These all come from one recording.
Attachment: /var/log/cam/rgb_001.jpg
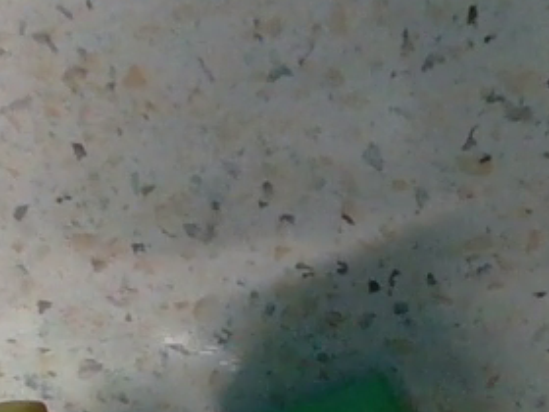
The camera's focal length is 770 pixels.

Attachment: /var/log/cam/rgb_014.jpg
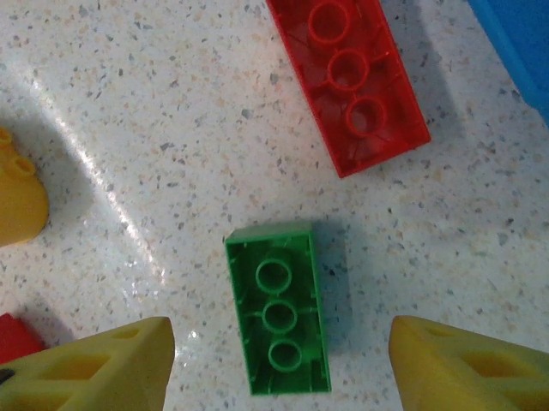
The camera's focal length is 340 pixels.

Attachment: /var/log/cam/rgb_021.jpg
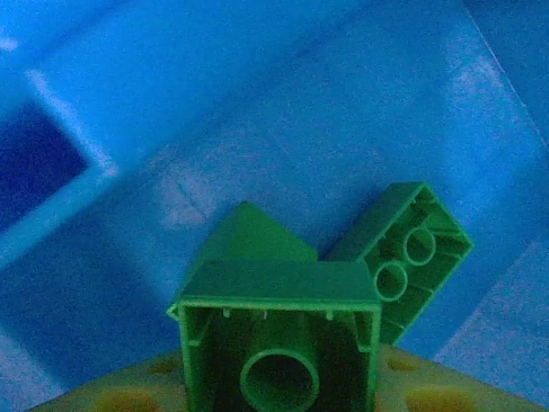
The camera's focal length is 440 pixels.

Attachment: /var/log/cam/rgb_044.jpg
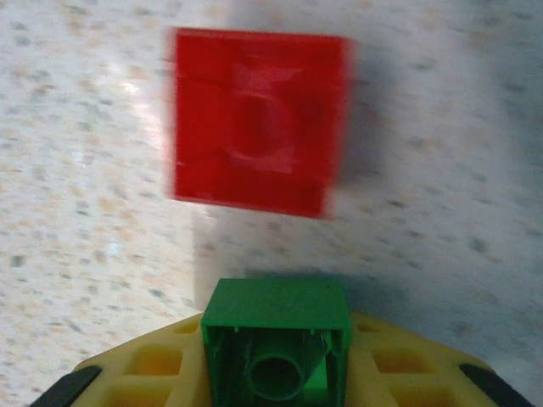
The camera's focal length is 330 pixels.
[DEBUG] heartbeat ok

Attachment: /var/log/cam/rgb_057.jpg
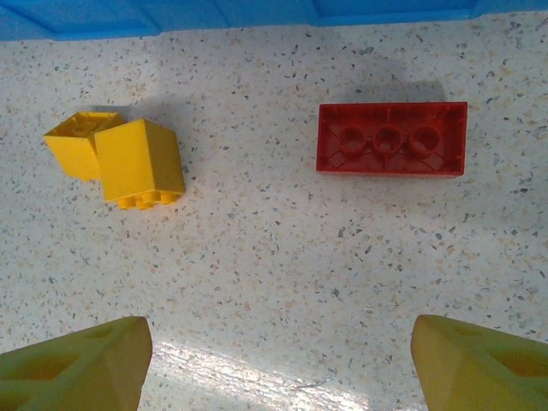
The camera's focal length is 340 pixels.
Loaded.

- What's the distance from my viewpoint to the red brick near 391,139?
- 15.7cm from the camera.
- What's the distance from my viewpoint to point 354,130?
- I'd say 15.7cm.
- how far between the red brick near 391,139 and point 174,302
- 15.2cm
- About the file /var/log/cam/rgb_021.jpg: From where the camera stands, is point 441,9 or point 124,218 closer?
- Should be point 124,218.
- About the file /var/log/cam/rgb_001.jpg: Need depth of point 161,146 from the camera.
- It's about 11.3cm away.
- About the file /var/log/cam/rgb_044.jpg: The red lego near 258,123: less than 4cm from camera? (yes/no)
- no
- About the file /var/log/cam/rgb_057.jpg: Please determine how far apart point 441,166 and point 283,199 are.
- My estimate is 8.0cm.
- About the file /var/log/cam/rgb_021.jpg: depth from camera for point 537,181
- 19.3cm from the camera.
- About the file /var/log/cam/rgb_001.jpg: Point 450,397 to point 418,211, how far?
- Roughly 2.8cm.
